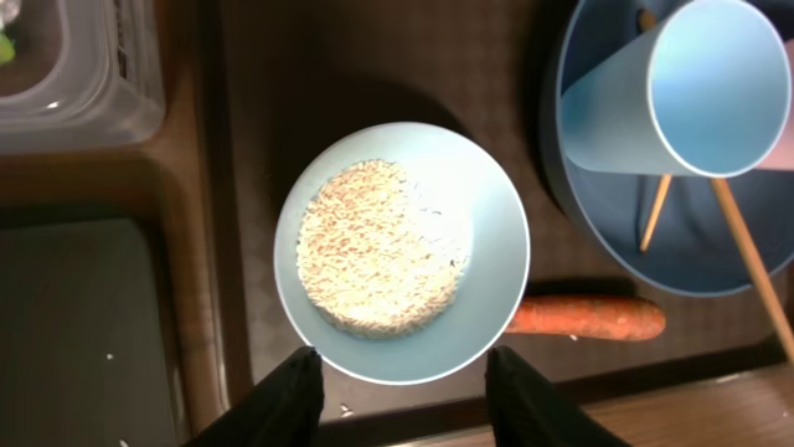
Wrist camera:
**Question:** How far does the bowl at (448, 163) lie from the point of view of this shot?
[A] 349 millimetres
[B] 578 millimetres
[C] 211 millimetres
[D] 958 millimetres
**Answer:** [C]

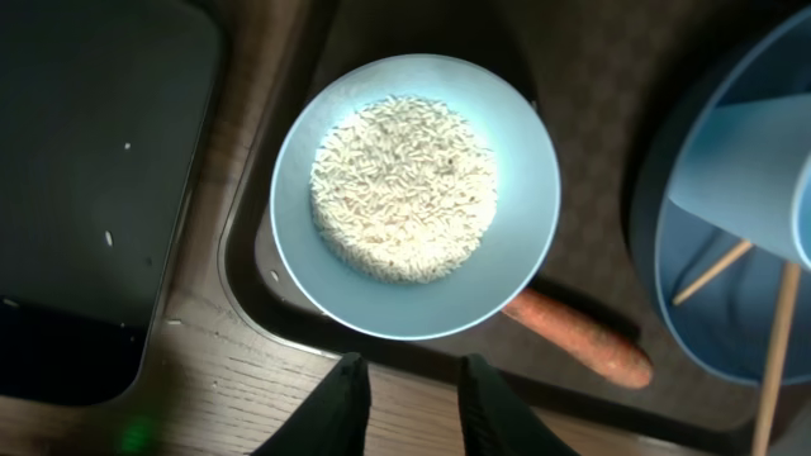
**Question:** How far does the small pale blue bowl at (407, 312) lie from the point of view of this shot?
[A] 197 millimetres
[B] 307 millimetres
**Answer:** [A]

